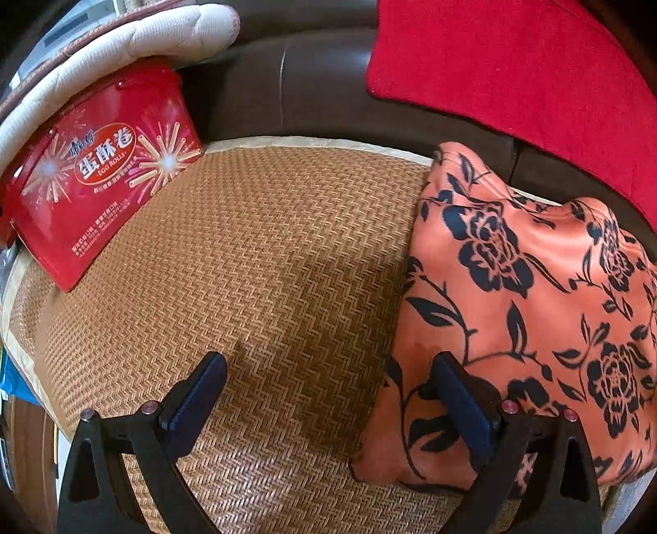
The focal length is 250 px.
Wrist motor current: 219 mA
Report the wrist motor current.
219 mA

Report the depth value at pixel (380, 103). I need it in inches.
10.6

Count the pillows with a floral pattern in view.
one pillow

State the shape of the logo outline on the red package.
an oval

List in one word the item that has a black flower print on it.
pillow

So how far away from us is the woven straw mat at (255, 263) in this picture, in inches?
7.2

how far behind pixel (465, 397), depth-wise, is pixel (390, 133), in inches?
8.6

